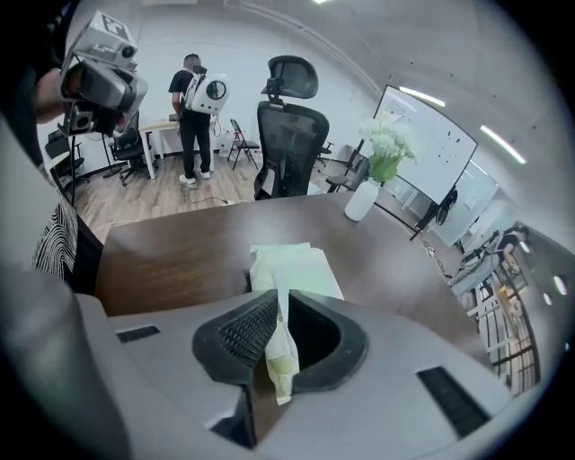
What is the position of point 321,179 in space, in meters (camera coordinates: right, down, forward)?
(0.823, -1.041, 2.971)

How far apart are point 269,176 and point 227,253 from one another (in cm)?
72.7

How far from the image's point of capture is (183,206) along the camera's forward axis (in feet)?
4.265

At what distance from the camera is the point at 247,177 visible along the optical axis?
204.8cm

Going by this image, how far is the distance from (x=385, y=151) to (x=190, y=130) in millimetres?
1779

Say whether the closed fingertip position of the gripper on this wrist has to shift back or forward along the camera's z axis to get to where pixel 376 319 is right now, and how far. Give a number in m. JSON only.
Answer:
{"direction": "back", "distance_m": 0.054}

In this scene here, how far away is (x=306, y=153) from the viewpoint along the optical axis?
0.622 m

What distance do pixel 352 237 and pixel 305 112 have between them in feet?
1.790

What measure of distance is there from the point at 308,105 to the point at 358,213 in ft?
12.158

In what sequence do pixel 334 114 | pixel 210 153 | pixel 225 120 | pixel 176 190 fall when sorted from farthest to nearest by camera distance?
pixel 334 114
pixel 225 120
pixel 210 153
pixel 176 190

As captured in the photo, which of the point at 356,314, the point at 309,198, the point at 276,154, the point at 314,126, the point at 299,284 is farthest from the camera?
the point at 276,154

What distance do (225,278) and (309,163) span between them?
2.156 feet

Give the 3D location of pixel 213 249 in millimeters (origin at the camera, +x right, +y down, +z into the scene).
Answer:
(-123, 43, 214)

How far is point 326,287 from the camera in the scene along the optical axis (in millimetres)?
149

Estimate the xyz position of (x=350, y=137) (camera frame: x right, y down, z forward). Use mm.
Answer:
(2125, -2841, 3699)

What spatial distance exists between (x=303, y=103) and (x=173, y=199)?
336.6 centimetres

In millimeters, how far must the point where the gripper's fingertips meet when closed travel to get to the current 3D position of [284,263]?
59

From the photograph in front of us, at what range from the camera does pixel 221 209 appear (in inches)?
11.24

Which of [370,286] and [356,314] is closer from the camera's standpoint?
[356,314]

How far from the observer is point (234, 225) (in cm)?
26.4

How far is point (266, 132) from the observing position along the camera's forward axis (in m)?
0.760

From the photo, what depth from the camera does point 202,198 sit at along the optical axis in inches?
57.82

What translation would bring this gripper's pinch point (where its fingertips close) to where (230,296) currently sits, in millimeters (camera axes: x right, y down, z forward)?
(-69, 48, 61)

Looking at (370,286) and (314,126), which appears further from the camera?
(314,126)

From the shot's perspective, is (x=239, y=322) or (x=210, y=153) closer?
(x=239, y=322)

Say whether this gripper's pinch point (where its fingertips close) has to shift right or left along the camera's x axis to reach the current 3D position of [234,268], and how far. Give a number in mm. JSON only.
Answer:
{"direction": "left", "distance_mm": 73}

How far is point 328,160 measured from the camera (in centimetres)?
423.4
